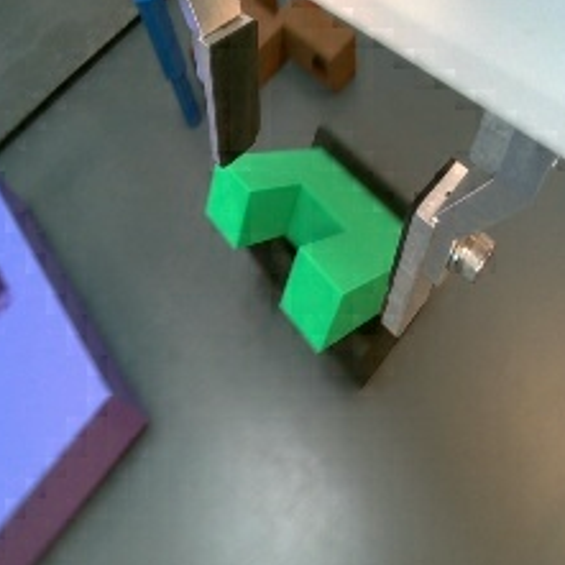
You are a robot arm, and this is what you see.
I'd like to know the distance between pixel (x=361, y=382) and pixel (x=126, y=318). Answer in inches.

7.3 in.

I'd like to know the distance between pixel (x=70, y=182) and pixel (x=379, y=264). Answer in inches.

12.1 in.

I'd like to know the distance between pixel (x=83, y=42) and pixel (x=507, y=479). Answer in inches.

19.1 in.

